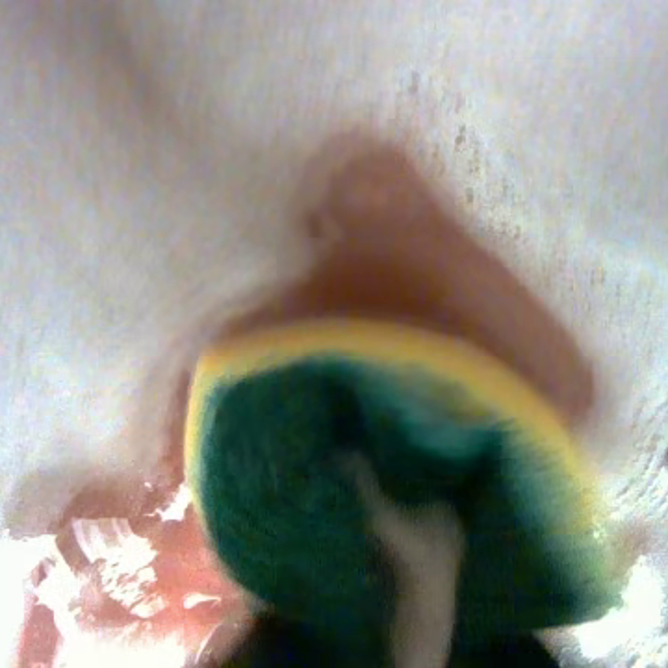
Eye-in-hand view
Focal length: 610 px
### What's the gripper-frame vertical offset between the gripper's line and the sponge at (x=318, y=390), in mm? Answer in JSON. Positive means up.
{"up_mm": 29}

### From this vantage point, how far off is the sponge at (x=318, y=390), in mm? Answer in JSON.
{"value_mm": 83}

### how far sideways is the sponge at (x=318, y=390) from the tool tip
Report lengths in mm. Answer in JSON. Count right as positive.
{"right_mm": -10}

